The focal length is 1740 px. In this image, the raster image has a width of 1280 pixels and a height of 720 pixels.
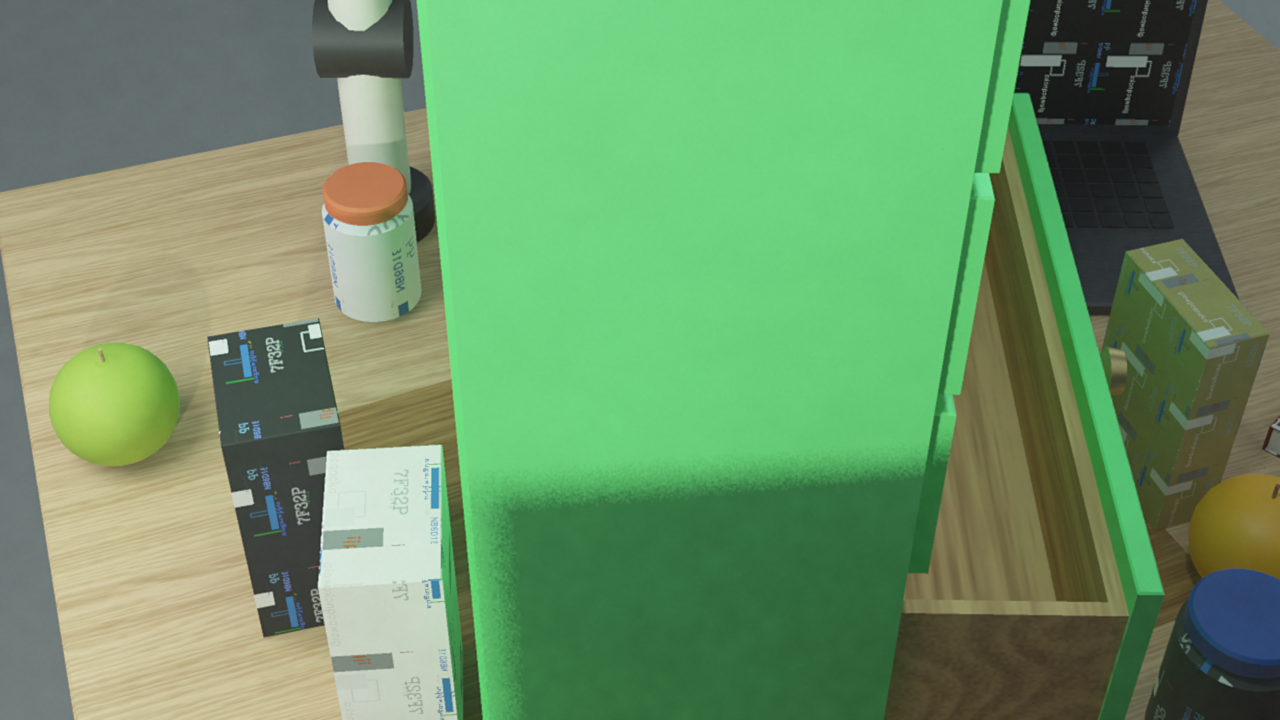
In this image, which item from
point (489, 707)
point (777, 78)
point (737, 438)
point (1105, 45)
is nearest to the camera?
point (777, 78)

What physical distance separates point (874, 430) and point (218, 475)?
1.870 feet

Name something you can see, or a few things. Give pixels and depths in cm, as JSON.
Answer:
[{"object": "box", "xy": [391, 585], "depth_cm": 84.4}]

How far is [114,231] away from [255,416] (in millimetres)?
445

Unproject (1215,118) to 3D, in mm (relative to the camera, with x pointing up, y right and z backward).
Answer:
(200, 476, -1438)

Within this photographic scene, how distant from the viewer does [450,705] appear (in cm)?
91.2

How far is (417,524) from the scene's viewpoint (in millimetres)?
871

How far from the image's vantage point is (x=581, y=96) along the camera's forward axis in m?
0.592

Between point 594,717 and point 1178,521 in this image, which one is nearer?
point 594,717

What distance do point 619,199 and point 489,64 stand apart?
0.232 ft

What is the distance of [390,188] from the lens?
118.9 centimetres

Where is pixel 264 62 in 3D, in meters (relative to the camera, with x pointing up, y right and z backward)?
(0.549, -0.693, -3.211)

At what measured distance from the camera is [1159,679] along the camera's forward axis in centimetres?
95.5

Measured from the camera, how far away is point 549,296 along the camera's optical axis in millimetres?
652

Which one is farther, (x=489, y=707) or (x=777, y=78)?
(x=489, y=707)

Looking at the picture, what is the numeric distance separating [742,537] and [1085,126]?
773 millimetres

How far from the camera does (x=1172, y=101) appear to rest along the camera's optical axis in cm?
138.1

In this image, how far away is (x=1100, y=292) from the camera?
1.252 metres
